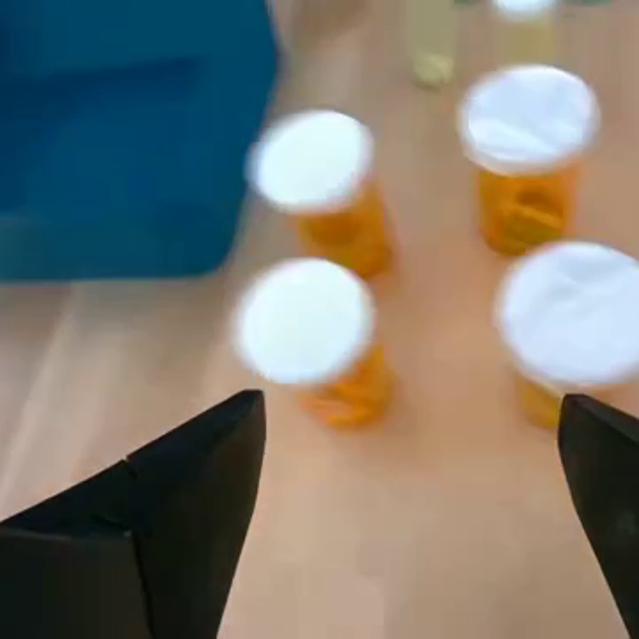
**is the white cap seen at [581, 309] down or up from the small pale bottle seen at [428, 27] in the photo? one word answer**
Down

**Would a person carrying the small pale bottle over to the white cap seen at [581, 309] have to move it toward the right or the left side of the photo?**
Right

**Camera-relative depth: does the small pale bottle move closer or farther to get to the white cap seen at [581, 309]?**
Closer

